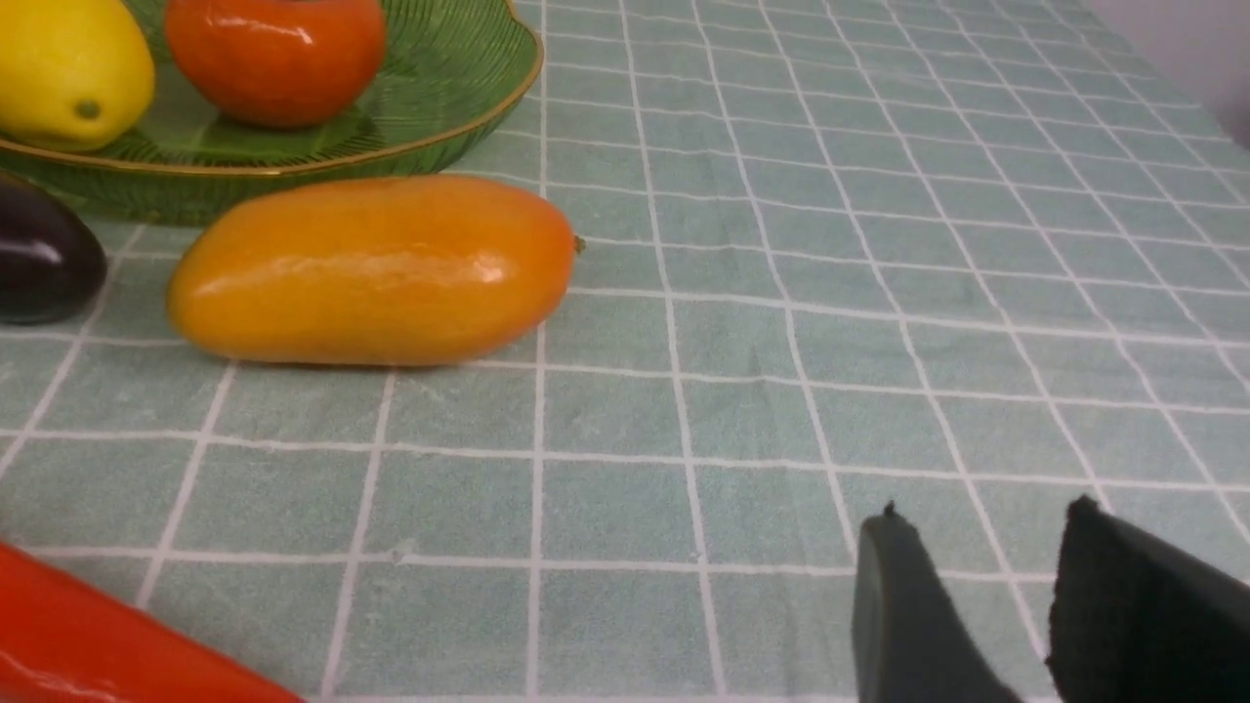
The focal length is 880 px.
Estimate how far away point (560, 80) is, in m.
0.462
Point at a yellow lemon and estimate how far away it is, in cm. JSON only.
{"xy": [75, 57], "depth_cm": 31.4}
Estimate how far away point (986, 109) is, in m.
0.511
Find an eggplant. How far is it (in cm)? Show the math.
Location: (54, 262)
Opposite edges: (53, 196), (53, 321)
Apparent size = 321 - 196 = 125 px
Physical size ≈ 3.9 cm
Distance = focal length × physical size / apparent size = 880 × 3.9 / 125 = 27.5 cm
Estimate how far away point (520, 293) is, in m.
0.266
